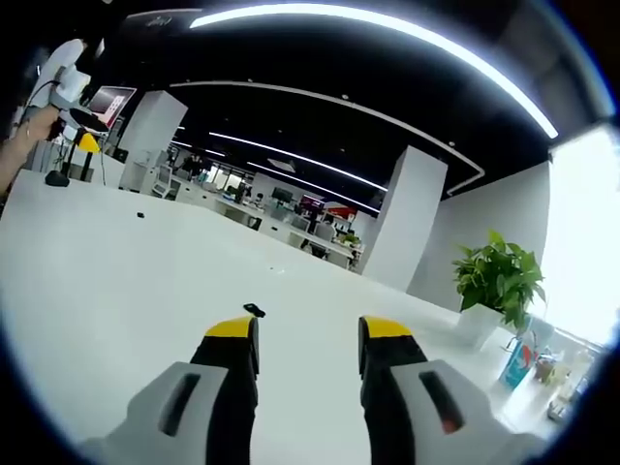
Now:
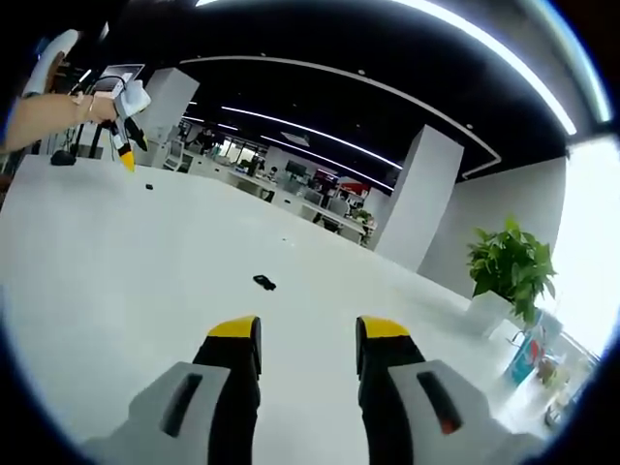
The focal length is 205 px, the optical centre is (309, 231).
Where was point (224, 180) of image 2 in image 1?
[211, 208]
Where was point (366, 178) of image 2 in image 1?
[352, 202]
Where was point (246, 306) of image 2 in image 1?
hidden
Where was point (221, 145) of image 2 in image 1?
[208, 172]
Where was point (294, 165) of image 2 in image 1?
[280, 191]
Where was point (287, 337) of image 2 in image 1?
[279, 360]
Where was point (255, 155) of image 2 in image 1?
[242, 182]
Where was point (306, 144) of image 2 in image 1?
[292, 170]
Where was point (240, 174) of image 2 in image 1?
[227, 202]
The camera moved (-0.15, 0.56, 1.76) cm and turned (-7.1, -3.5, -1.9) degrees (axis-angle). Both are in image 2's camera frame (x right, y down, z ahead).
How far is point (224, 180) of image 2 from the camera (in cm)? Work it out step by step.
In image 1: (211, 208)
Lens distortion: too large to triangulate
Estimated depth: about 256.6 cm
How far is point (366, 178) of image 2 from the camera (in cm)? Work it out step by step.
In image 1: (352, 202)
Lens distortion: small
Without the rotation = (352, 202) rotated by (7.1, 3.5, 1.9) degrees = (368, 177)
Parallax in x = 368 - 366 = 2 px, too small to triangulate
Estimated depth: about 407.5 cm
